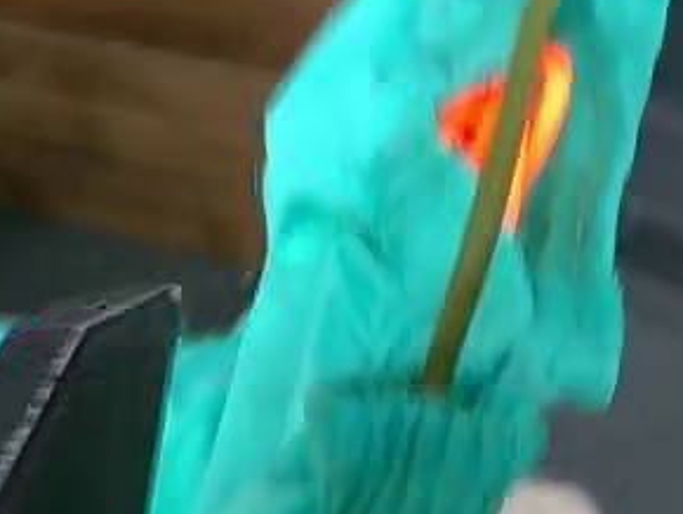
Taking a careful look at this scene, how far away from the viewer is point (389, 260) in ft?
0.37

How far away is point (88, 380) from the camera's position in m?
0.08

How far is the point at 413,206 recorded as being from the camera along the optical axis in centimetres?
11.7

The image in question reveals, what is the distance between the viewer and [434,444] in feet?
0.31

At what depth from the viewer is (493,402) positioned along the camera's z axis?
3.90 inches

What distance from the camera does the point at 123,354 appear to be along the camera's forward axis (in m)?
0.09

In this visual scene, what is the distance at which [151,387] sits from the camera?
91mm

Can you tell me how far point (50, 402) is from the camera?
2.80 inches
